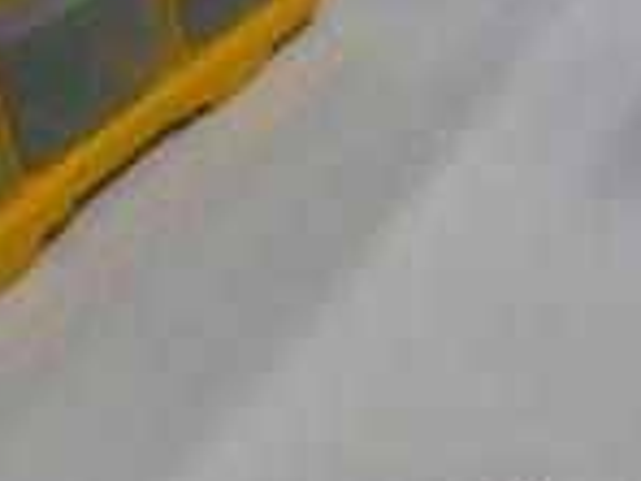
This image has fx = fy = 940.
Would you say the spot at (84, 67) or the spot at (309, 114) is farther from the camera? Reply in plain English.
The spot at (309, 114) is deeper.
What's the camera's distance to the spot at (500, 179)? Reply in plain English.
About 41.3 cm.
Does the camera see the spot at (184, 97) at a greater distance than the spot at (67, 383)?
Yes.
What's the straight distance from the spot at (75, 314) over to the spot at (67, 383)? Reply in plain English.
Close to 3.8 cm.
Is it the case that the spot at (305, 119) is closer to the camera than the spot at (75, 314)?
No.
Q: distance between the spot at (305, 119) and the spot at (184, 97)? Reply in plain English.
Close to 6.0 cm.
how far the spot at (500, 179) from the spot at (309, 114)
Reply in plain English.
approx 10.5 cm
